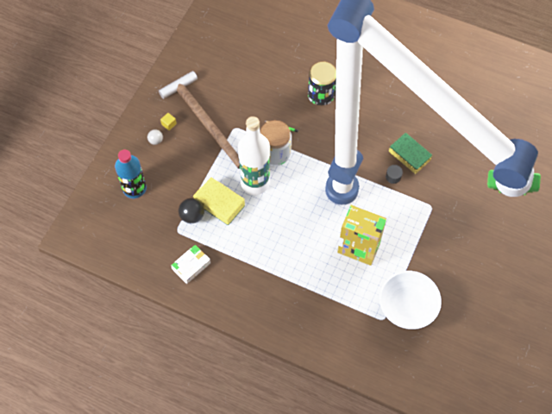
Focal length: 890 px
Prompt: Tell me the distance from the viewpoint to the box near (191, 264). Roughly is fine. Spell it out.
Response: Two hundred twenty-two centimetres.

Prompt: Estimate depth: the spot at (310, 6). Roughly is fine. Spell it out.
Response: Two hundred sixty-one centimetres.

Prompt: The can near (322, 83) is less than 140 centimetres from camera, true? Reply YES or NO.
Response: NO.

